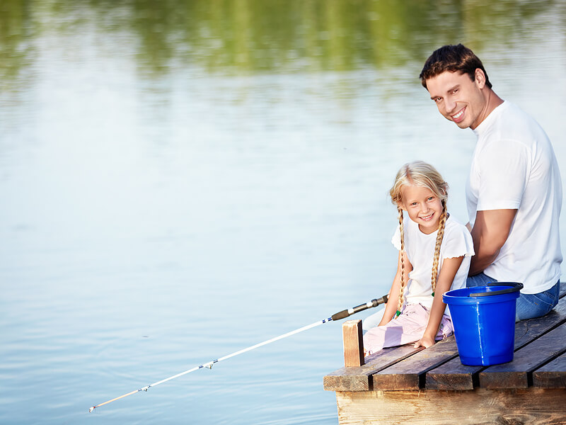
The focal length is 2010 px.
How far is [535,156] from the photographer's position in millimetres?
7020

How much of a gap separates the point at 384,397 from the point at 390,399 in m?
0.02

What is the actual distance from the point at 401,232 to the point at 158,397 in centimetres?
266

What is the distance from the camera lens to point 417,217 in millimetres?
7217

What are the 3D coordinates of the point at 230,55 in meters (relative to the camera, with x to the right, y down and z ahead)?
(-0.89, -2.68, 34.46)

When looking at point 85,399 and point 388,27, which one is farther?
point 388,27

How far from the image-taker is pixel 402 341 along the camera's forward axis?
7.24 metres

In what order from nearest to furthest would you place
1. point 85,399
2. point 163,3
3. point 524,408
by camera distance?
point 524,408 → point 85,399 → point 163,3

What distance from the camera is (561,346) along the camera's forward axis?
6.68m

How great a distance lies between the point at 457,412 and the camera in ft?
21.1

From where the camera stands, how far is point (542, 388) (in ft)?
20.5

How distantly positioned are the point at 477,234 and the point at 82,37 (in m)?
34.4

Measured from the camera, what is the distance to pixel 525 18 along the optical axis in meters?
39.2

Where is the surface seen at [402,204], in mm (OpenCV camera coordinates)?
(430, -29, 7260)

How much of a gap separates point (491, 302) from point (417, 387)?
378 millimetres

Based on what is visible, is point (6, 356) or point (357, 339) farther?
point (6, 356)

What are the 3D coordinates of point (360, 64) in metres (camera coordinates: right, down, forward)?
(1.20, -2.29, 31.30)

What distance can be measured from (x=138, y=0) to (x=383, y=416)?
1908 inches

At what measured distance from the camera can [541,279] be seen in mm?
7290

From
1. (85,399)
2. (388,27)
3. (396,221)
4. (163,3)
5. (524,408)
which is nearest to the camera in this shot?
(524,408)

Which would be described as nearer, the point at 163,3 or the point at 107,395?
the point at 107,395

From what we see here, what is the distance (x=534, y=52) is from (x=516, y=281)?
23.0 m

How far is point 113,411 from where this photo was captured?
31.2ft
